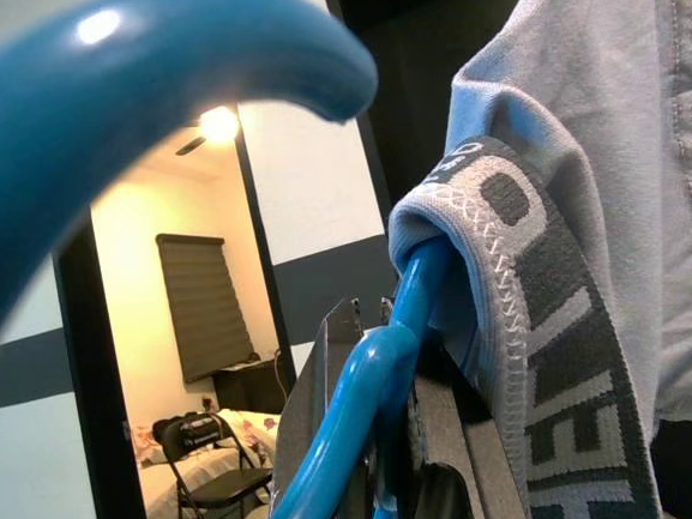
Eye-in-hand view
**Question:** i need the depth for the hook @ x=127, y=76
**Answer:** 6.1 centimetres

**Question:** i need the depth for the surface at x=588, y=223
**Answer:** 12.1 centimetres

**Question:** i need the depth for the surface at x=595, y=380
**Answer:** 9.5 centimetres

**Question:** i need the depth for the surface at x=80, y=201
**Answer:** 6.8 centimetres

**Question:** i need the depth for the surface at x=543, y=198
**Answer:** 9.5 centimetres

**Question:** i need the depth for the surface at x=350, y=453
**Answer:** 6.2 centimetres

